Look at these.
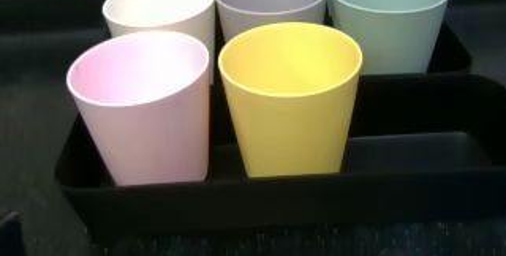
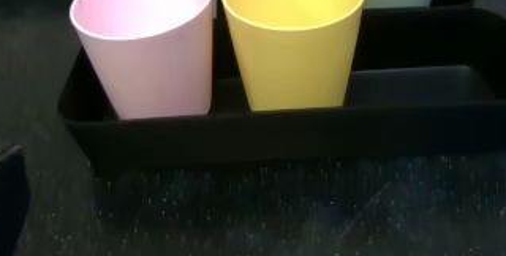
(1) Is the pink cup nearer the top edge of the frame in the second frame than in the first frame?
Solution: yes
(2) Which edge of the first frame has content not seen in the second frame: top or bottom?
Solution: top
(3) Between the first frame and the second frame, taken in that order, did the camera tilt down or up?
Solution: down
